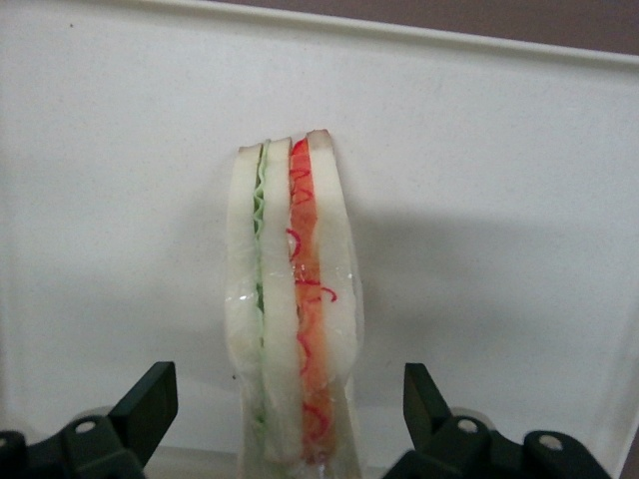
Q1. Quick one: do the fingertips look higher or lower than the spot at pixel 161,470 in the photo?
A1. higher

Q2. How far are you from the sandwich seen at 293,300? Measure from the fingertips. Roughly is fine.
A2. roughly 4 centimeters

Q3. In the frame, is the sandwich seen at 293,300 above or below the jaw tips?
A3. above

